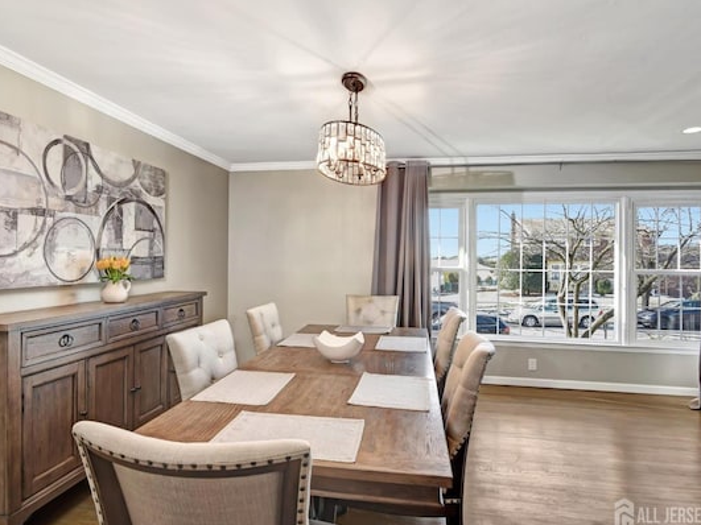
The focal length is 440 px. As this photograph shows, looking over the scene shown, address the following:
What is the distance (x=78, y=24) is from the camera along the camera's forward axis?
6.24ft

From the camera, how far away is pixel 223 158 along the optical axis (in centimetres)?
459

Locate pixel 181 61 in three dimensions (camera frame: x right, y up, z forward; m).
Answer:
(-0.90, 1.07, 2.28)

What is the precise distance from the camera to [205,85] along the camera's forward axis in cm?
260

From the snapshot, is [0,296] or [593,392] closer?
[0,296]

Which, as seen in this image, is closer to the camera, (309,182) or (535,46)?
(535,46)

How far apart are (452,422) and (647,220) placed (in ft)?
12.7

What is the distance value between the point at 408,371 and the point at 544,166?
317 cm

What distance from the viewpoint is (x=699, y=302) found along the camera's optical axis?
4.48 meters

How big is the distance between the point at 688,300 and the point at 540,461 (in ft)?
9.15

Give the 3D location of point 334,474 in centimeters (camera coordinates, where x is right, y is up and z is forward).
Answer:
(-4, -56, 116)

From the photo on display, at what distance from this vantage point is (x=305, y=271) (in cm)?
475

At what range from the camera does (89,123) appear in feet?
9.03

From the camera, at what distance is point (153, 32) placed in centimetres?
197

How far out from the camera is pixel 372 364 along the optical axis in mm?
2279

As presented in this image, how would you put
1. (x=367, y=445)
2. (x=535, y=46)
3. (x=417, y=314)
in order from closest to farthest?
(x=367, y=445)
(x=535, y=46)
(x=417, y=314)

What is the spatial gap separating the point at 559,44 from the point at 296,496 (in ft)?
7.32

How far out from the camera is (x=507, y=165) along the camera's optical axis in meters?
4.47

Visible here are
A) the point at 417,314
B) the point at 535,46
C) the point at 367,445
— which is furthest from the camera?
the point at 417,314

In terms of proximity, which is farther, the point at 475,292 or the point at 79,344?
the point at 475,292

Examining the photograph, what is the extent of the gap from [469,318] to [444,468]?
3.71m

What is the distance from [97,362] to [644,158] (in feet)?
15.8

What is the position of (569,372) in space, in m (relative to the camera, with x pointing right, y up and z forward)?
(2.19, -1.11, 4.52)
